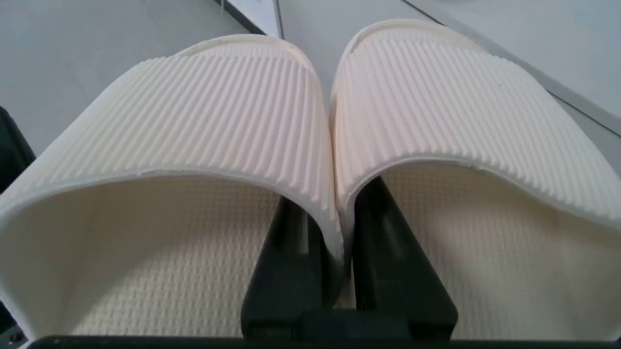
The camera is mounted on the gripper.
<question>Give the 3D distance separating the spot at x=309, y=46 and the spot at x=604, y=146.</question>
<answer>Approx. 39.3 centimetres.</answer>
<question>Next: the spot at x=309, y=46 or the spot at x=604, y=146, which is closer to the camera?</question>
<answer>The spot at x=604, y=146.</answer>
